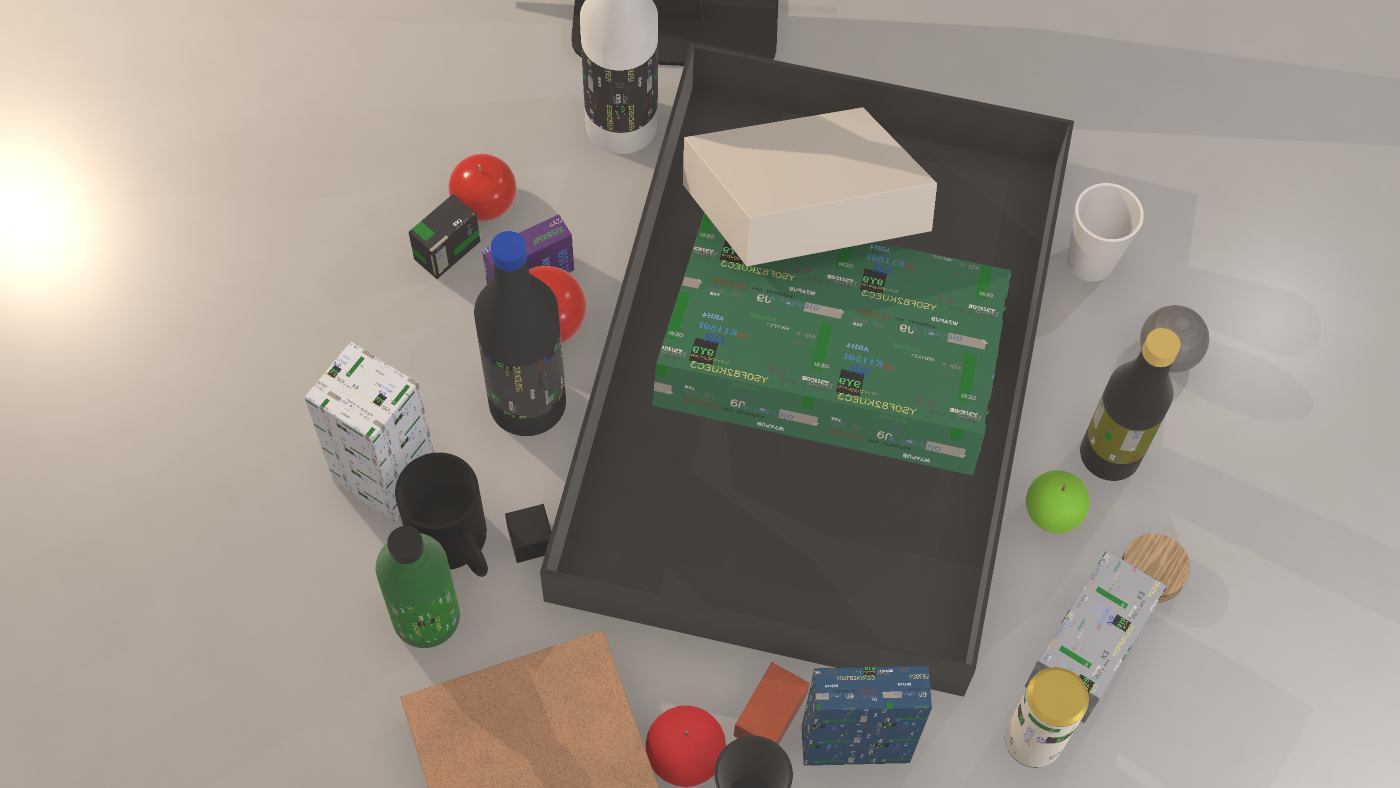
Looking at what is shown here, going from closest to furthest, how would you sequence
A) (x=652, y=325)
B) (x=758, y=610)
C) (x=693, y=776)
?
(x=693, y=776) → (x=758, y=610) → (x=652, y=325)

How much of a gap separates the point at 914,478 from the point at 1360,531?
0.430 meters

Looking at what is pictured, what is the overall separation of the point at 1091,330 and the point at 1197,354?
11.4 cm

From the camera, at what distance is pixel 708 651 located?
6.274 feet

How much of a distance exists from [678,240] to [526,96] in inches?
9.41

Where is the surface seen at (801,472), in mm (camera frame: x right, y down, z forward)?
(98, 76, 1991)

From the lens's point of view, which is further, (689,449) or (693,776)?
(689,449)

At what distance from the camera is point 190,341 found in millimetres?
2044

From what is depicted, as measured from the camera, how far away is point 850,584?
194.1 centimetres

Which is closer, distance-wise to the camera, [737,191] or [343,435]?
[343,435]

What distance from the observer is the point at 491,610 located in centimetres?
192.6

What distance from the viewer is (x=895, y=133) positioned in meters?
2.166

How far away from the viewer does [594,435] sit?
6.568 ft

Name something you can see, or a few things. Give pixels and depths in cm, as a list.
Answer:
- bottle (417, 588): 178.8 cm

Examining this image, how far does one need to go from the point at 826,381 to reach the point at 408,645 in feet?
1.503

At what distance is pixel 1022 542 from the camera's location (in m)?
1.967

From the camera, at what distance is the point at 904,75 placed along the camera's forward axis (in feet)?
7.225

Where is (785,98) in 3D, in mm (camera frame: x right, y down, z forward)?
(90, -311, 2165)
